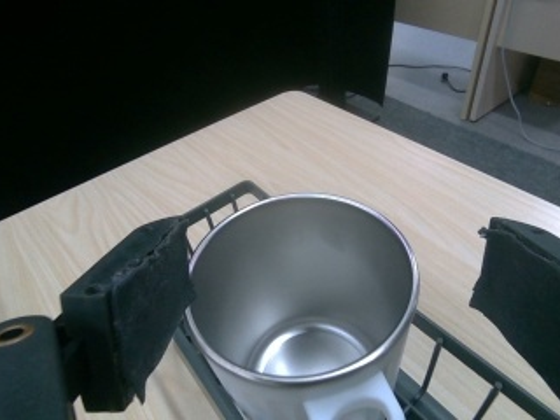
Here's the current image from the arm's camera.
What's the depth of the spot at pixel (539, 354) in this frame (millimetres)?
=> About 76 millimetres.
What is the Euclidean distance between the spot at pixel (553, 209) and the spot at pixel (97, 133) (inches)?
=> About 36.6 inches.
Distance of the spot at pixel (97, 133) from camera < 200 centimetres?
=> Yes.
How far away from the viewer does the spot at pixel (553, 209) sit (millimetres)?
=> About 346 millimetres.
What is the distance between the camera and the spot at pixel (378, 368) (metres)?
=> About 0.118 metres.
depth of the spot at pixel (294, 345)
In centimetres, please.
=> About 20.4 centimetres.
